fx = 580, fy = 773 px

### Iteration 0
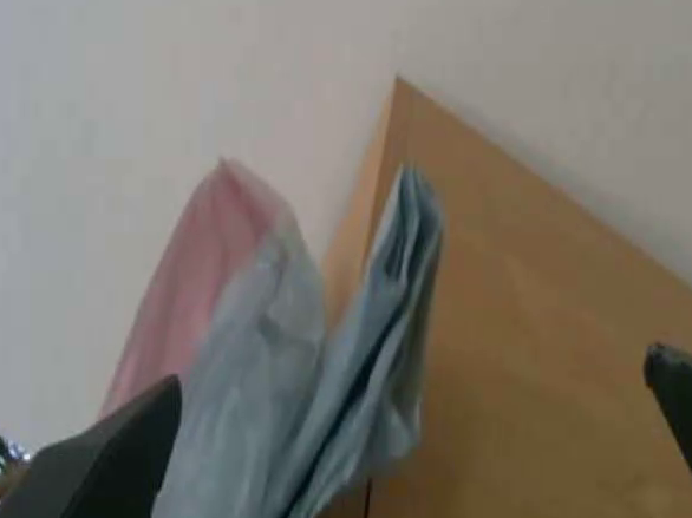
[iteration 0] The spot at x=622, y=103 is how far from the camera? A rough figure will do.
The spot at x=622, y=103 has a depth from the camera of 0.39 m.

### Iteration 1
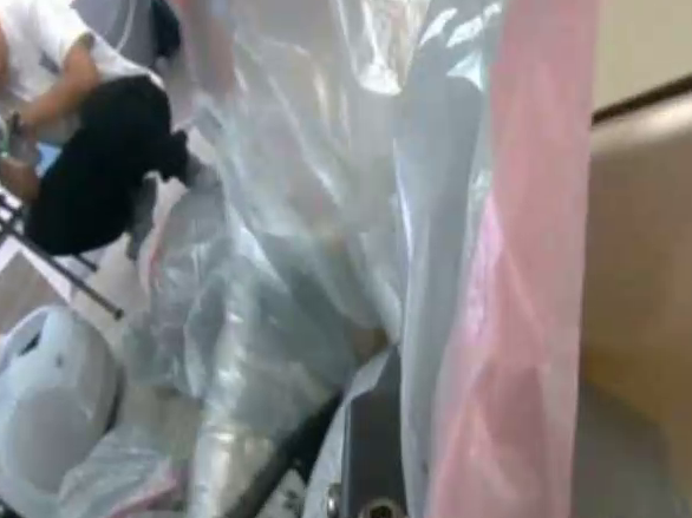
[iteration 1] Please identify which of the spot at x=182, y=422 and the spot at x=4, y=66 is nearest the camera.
In the comparison between the spot at x=182, y=422 and the spot at x=4, y=66, the closer to the camera is the spot at x=182, y=422.
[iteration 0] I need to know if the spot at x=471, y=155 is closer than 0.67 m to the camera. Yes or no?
yes
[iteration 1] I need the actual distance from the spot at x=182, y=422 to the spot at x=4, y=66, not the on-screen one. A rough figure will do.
The spot at x=182, y=422 and the spot at x=4, y=66 are 1.03 m apart.
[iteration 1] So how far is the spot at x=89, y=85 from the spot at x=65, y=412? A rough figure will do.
The spot at x=89, y=85 and the spot at x=65, y=412 are 0.86 m apart.
